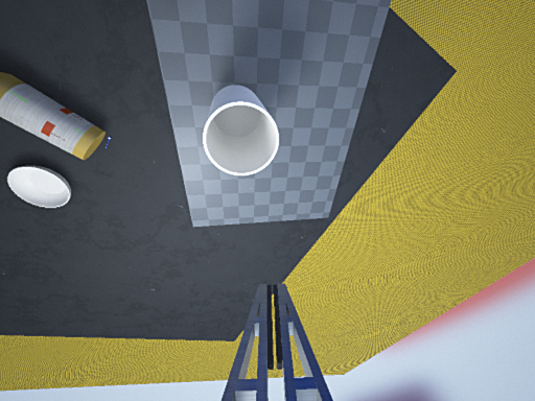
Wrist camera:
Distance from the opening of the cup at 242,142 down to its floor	6 inches
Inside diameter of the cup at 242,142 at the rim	4 inches
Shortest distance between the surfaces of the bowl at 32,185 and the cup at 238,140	12 inches
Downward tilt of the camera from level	53°
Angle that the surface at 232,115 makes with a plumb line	90°
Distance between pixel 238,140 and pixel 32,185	16 inches
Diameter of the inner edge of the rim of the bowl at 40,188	3 inches
